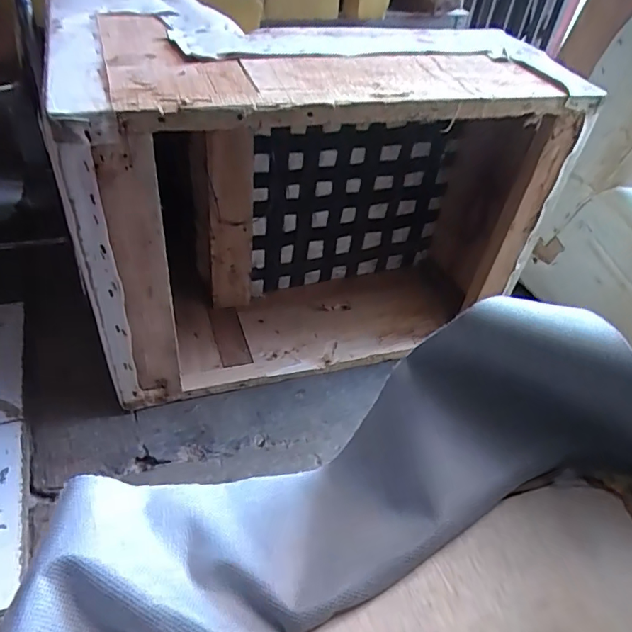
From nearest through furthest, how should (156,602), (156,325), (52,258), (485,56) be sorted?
(156,602) → (156,325) → (485,56) → (52,258)

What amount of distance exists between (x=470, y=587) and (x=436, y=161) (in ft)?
2.918

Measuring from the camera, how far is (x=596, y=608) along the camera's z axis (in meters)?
0.293

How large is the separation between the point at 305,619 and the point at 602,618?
0.558 feet

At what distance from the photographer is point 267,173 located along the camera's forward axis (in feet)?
2.958

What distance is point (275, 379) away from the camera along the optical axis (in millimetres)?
928

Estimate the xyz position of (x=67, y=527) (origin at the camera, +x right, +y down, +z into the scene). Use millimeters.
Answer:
(-150, 128, 301)

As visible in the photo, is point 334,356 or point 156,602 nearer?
point 156,602

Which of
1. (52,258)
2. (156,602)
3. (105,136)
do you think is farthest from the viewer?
(52,258)

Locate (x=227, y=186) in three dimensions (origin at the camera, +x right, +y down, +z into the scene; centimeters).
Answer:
(-14.3, -20.8, 83.5)

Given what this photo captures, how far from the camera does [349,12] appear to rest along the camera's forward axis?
150.5cm

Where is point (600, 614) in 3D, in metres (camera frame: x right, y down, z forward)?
(0.163, 0.171, 0.290)

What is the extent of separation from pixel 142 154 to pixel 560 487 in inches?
20.33

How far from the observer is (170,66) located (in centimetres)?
65.4

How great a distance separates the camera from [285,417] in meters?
0.889

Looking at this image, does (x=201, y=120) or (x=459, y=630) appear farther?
(x=201, y=120)

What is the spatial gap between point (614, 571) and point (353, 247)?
85.6cm

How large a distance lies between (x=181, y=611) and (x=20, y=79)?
796 millimetres

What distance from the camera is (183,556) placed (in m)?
0.320

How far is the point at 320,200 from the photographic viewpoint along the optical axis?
982mm

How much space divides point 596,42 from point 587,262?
0.440 meters

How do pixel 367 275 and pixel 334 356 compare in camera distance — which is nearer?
pixel 334 356

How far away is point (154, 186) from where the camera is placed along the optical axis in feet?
1.972
